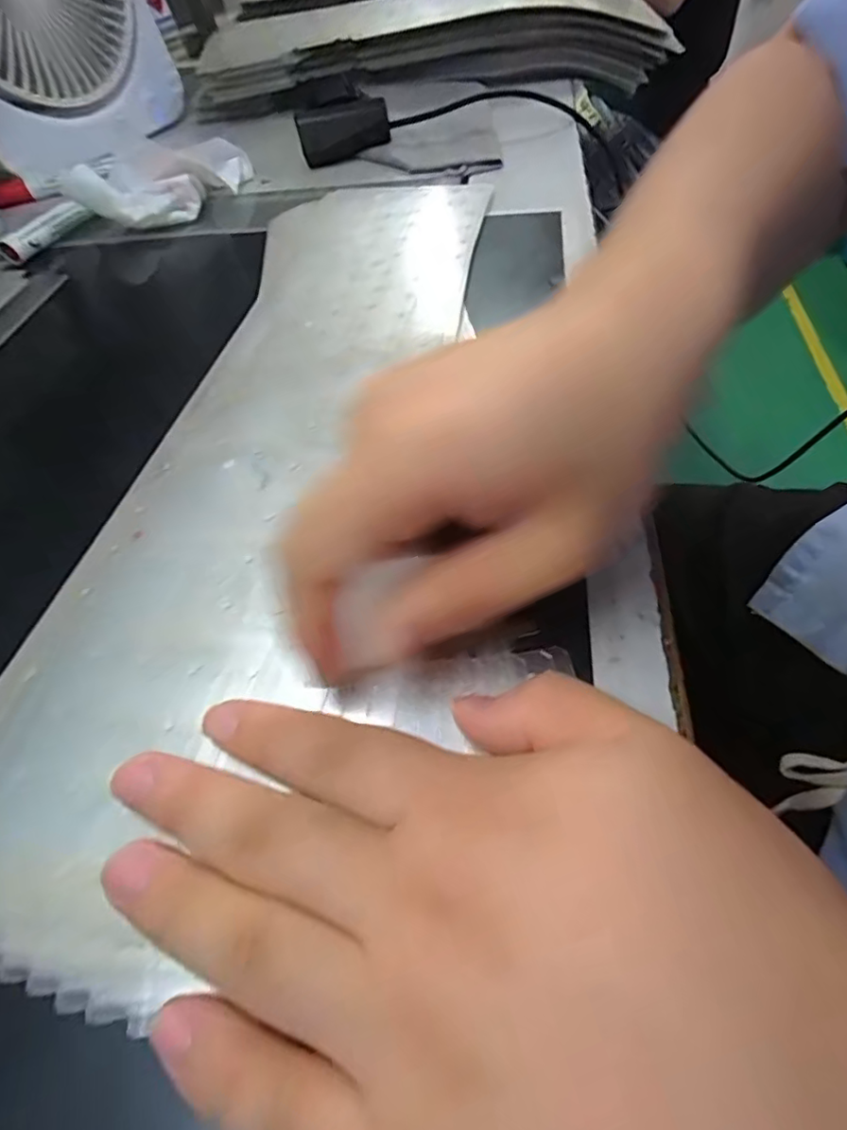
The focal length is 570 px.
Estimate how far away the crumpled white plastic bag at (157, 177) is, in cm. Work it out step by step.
Edge pixels: (64, 197), (252, 168)
True span ≈ 13.1 cm
Span in the image = √((252 − 64)² + (197 − 168)²) = 190 px
Depth = focal length × true span / span in the image = 570 × 13.1 / 190 = 39.3 cm
